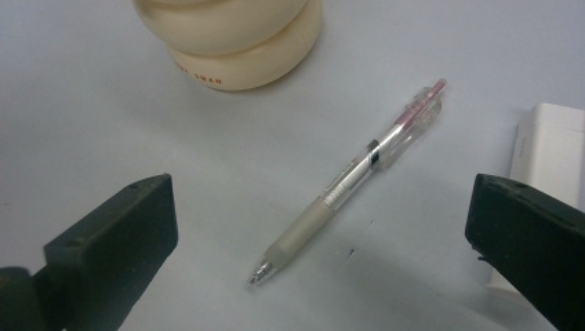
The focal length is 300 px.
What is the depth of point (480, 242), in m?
0.086
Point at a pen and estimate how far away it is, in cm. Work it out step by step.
Location: (352, 181)
Edge pixels: (250, 283), (442, 91)
Apparent size = sqrt((442 - 250)^2 + (283 - 91)^2) = 272 px
Actual size ≈ 14.7 cm
Depth = focal length * actual size / apparent size = 300 * 14.7 / 272 = 16.2 cm
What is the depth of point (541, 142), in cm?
12.9
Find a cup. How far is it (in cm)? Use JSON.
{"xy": [236, 42], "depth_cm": 14.7}
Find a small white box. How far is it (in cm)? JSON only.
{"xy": [545, 145], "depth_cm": 12.8}
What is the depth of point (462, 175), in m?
0.150
